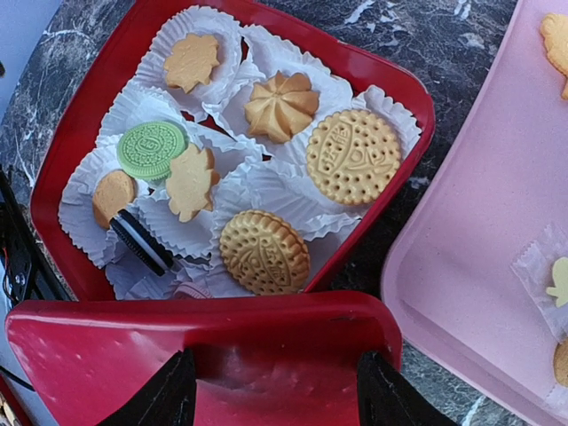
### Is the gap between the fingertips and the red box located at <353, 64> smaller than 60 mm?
no

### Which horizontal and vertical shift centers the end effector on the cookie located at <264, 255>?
6 mm to the left and 9 mm up

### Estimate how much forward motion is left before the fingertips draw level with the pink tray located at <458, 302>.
38 mm

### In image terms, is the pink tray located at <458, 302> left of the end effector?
no

